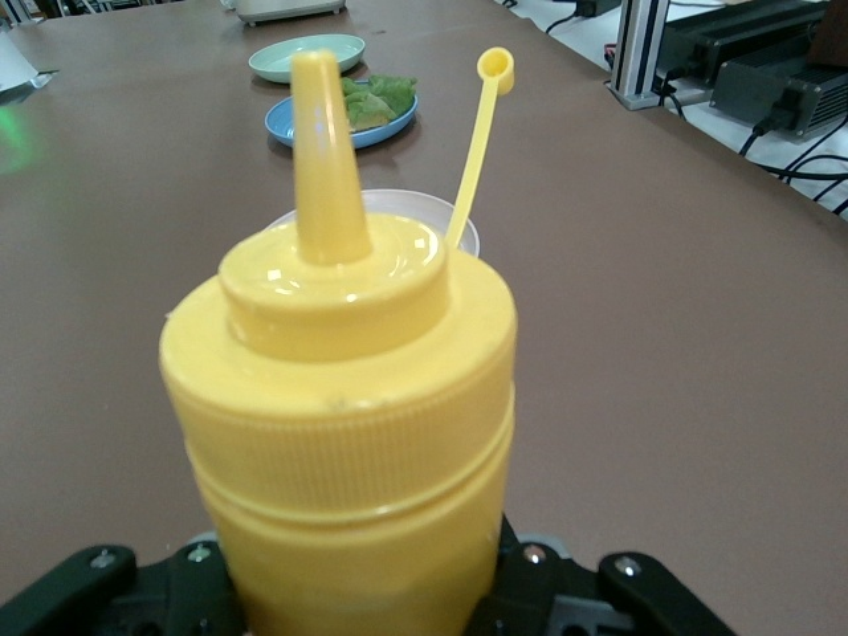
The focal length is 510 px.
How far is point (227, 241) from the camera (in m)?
0.49
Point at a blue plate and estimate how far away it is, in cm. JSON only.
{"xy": [281, 115], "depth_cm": 67.4}
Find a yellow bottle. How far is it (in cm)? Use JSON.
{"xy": [337, 370], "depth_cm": 6.8}
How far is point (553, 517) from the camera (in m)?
0.27
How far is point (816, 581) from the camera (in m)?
0.23
